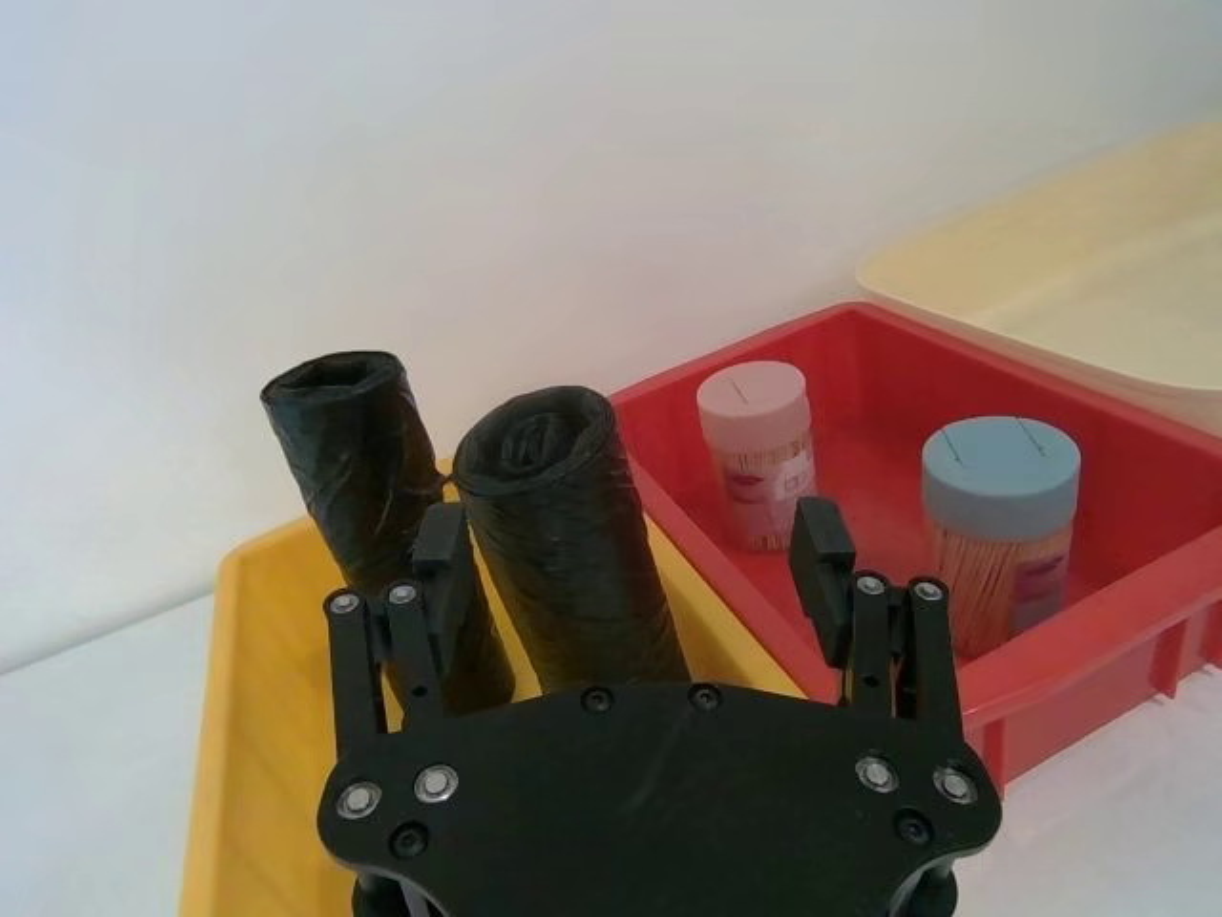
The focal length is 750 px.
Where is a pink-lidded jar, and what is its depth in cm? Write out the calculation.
Location: (753, 402)
Opposite edges: (747, 364), (777, 549)
Apparent size = sqrt((777 - 747)**2 + (549 - 364)**2) = 187 px
Physical size ~ 9.6 cm
Distance = focal length * physical size / apparent size = 750 * 9.6 / 187 = 38.5 cm
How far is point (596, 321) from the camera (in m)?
0.48
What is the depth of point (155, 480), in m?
0.42
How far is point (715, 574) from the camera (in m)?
0.28
